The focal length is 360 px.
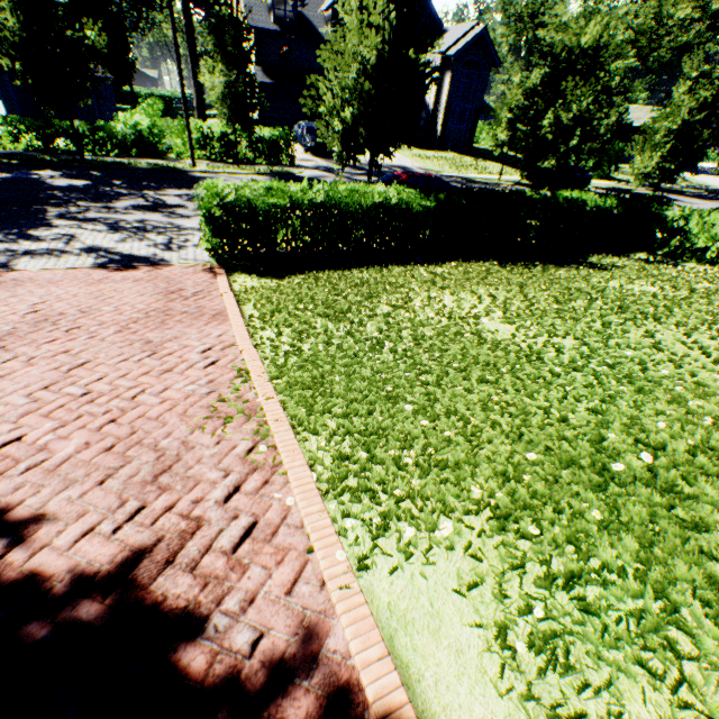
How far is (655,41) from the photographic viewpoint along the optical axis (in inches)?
1102

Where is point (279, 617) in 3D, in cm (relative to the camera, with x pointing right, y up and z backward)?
(-48, -155, -217)

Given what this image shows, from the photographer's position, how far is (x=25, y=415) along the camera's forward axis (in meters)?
3.61

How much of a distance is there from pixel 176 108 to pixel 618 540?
8387 cm

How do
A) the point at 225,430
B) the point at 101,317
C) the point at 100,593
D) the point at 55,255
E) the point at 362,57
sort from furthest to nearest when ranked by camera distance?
the point at 362,57, the point at 55,255, the point at 101,317, the point at 225,430, the point at 100,593

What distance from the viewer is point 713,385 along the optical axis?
4.25 metres

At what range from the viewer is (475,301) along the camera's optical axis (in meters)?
7.23

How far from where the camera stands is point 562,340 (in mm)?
5637

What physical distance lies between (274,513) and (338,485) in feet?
1.84

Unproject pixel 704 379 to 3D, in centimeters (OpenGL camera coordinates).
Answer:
(425, -24, -442)

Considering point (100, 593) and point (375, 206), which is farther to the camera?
point (375, 206)

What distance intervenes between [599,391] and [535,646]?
10.2 feet

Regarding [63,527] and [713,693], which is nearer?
[713,693]

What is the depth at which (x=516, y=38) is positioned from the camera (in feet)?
210

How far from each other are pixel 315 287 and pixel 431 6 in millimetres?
40174

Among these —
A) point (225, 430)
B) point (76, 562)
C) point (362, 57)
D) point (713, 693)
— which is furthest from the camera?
point (362, 57)

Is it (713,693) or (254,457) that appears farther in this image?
(254,457)

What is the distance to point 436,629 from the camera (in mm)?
2168

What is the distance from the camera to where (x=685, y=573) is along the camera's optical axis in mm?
2035

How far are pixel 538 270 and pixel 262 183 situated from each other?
7.49m

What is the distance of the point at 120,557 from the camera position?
95.1 inches

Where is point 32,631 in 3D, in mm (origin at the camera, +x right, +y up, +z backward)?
(-1850, -1539, -2031)

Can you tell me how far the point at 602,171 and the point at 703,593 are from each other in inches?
1633
